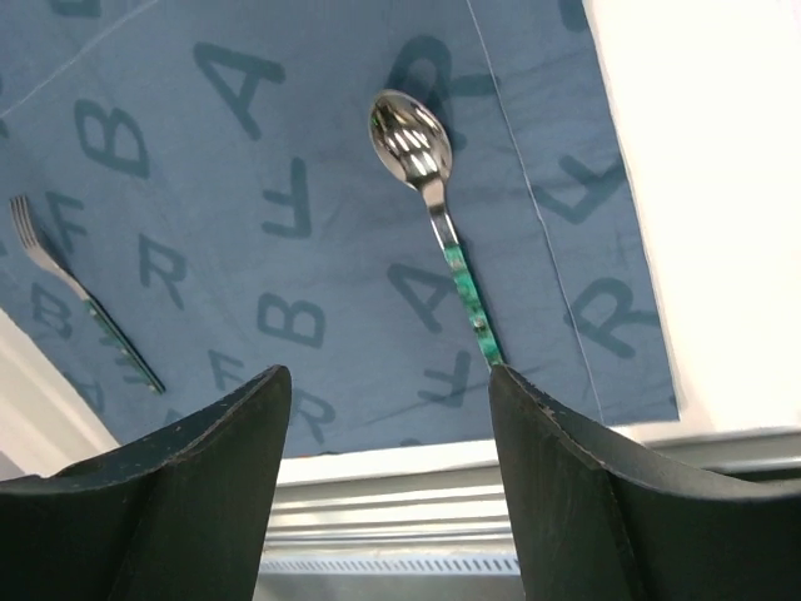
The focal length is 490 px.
A time-of-flight sensor at the camera times light round trips. Which gives the shorter round trip: the spoon located at [409, 138] or the fork located at [34, 243]?
The spoon
Would nudging the camera leftward bring the fork located at [34, 243] closer to the middle of the view?
Yes
If the robot clears objects from right to left in the image, which does it pick first, the spoon located at [409, 138] or the fork located at [34, 243]?
The spoon
Measuring in pixels up from the bottom edge of the photo, is the fork located at [34, 243] at a lesser height than the spoon located at [409, 138]?
Yes
